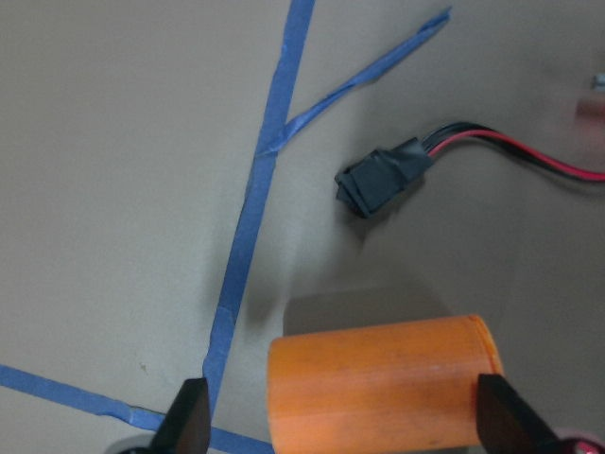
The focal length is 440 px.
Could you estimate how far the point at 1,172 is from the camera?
0.198 m

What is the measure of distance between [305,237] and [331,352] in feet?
0.172

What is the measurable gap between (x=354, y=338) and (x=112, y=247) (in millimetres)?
114

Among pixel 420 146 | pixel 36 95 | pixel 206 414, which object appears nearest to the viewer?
pixel 206 414

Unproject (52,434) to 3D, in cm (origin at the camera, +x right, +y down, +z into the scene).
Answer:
(-11.8, 9.6, 20.4)

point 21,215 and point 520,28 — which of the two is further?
point 21,215

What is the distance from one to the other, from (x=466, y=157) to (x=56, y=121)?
179 millimetres

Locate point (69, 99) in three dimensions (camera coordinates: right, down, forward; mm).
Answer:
(-104, -57, 193)

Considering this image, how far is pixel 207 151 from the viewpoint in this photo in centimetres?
19.0

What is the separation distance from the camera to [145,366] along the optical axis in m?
0.199

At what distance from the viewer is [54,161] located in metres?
0.196

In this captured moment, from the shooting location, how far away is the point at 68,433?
8.00 inches

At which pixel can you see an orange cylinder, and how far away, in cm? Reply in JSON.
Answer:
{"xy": [378, 392], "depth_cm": 14.8}

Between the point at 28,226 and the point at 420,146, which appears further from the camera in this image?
the point at 28,226

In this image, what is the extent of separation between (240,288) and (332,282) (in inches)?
1.59

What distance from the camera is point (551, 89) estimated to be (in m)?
0.178

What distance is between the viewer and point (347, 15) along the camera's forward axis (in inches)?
7.18

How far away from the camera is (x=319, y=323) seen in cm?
19.2
